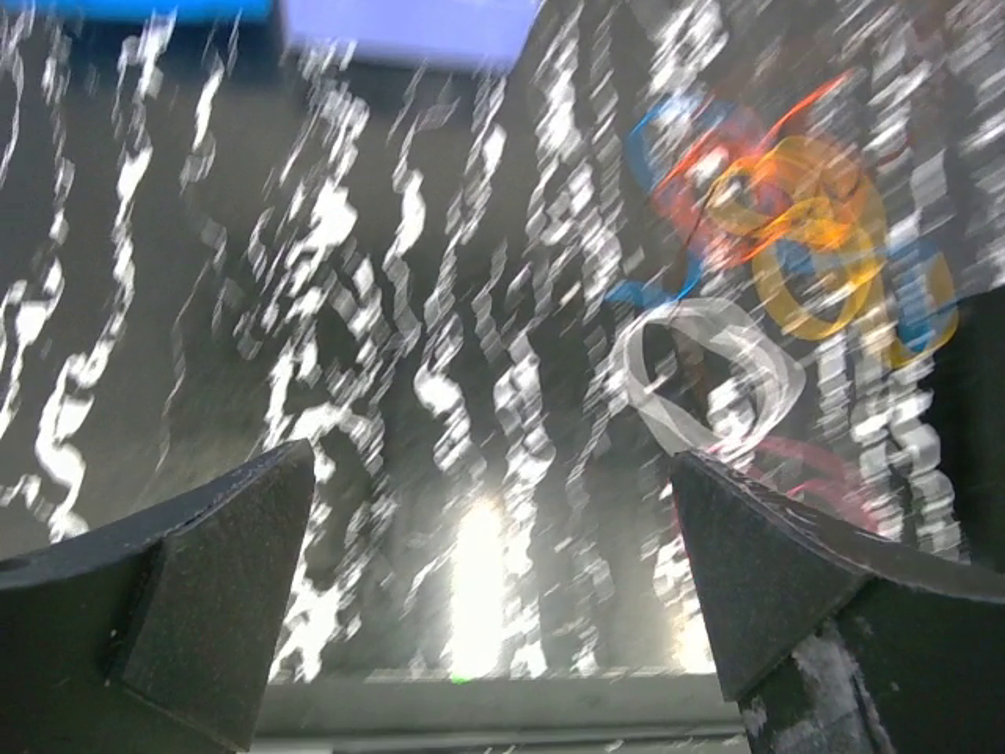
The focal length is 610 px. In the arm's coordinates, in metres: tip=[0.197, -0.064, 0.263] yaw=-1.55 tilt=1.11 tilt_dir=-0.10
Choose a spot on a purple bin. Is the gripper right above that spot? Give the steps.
Purple bin: at (473, 35)
Spot straight below the gripper: (403, 499)
Error right in the picture ≈ 0.030 m
Error up in the picture ≈ 0.320 m
Picture right, in the arm's axes = (cos(yaw), sin(yaw)) = (cos(-1.55), sin(-1.55)) = (0.021, -1.000)
Picture up, in the arm's axes = (-sin(yaw), cos(yaw)) = (1.000, 0.021)
Move = error right · picture right + error up · picture up = 0.030 · (0.021, -1.000) + 0.320 · (1.000, 0.021) = (0.321, -0.023) m
Goal = tip + move = (0.197, -0.064) + (0.321, -0.023) = (0.518, -0.087) m
Distance to move = √(0.321² + (-0.023)²) = 0.322 m
Lined up (within 0.02 m)? 0.322 ≥ 0.02, so no
